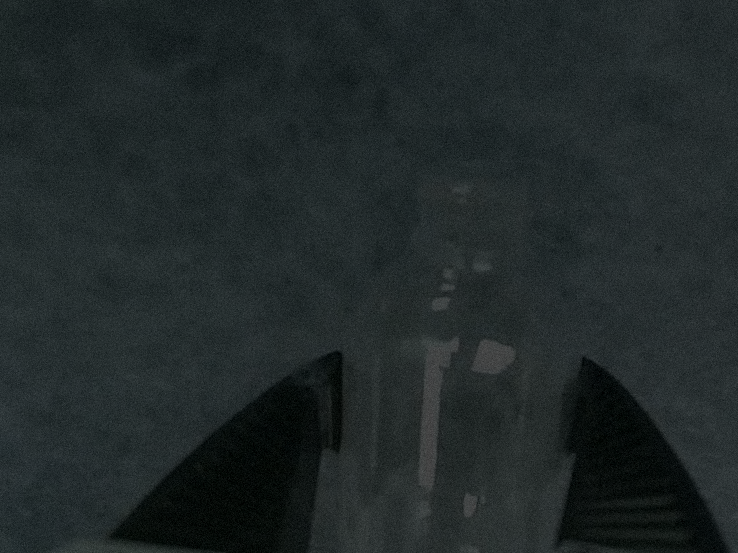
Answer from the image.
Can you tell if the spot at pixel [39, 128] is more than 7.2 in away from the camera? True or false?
False
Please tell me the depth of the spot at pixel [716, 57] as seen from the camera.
3.6 in or so.
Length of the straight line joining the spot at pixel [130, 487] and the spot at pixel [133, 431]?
Best guess: 0.9 in.
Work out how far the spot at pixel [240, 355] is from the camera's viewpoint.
Approximately 5.7 in.
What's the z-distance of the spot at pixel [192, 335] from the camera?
The depth is 5.6 in.
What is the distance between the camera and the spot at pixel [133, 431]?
6.5 in or so.
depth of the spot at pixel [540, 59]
It's roughly 3.8 in from the lens.
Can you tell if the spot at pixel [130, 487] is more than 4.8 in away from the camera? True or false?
True
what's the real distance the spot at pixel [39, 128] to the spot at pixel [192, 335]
approx 2.1 in
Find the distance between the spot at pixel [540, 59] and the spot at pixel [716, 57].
Just about 1.1 in.
